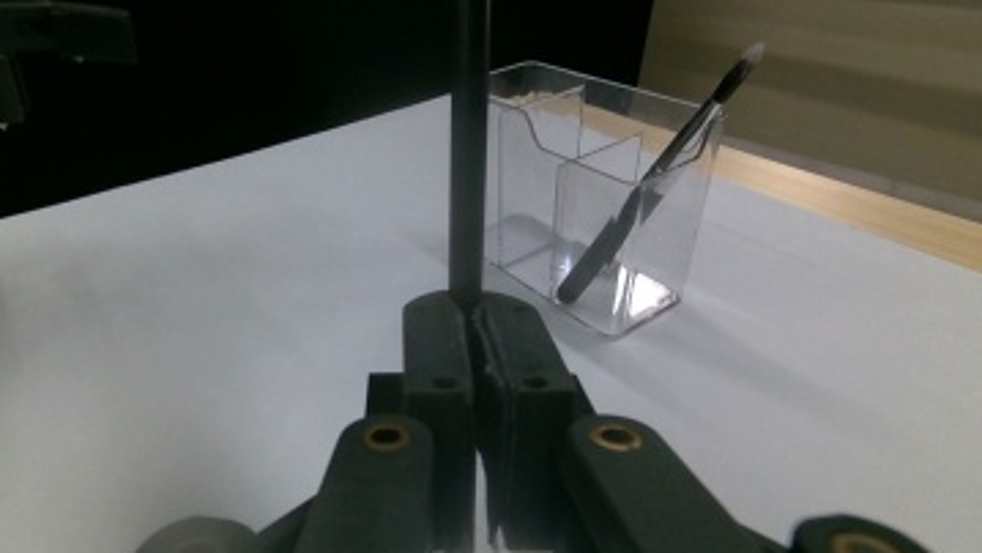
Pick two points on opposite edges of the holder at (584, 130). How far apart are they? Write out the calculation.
Physical span ≈ 11.7 cm
Edges: (558, 306), (611, 82)
Span in the image = √((611 - 558)² + (306 - 82)²) = 230 px
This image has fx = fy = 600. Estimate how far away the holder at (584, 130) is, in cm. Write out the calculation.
Distance from the camera = focal length × physical span / span in the image = 600 × 11.7 / 230 = 30.5 cm
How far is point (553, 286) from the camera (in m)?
0.31
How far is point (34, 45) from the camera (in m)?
0.28
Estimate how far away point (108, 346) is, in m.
0.32
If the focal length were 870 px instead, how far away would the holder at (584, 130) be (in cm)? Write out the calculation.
Distance from the camera = focal length × physical span / span in the image = 870 × 11.7 / 230 = 44.3 cm
